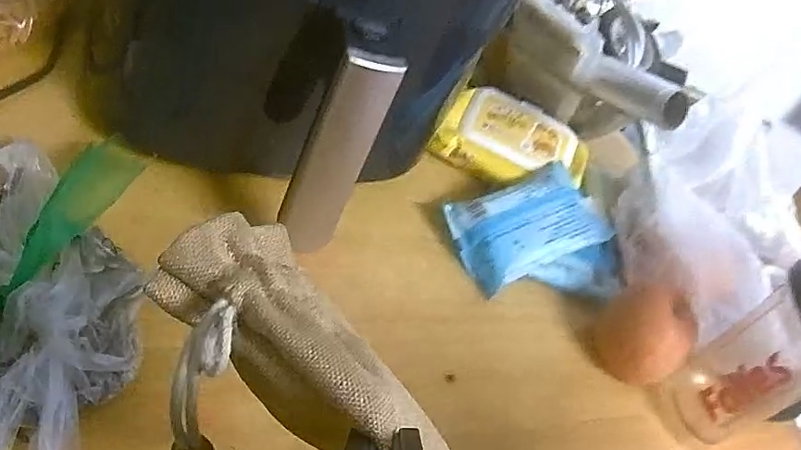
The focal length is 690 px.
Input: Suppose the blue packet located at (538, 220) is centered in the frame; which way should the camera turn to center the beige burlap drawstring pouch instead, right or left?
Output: Left.
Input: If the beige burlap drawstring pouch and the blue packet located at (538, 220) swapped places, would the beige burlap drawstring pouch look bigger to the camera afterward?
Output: No.
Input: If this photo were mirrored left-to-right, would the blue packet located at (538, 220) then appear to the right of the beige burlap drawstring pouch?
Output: No.
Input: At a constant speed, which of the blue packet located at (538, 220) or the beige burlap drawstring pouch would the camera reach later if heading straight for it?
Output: The blue packet.
